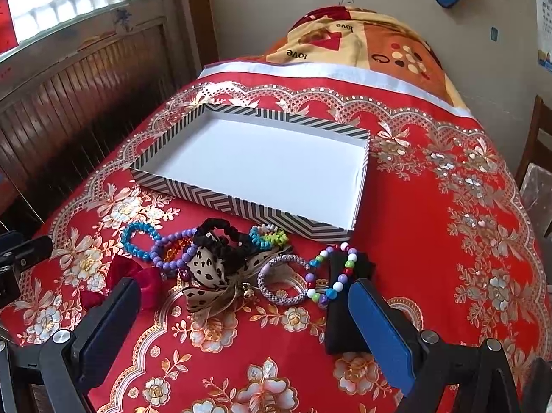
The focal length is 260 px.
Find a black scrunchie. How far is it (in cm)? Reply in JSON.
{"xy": [234, 257], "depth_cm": 26.1}
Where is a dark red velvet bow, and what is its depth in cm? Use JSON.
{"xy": [124, 266], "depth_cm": 27.3}
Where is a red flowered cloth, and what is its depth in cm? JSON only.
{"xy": [246, 383], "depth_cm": 20.2}
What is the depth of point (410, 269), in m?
0.26
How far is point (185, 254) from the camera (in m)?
0.27
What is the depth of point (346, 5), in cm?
59.8
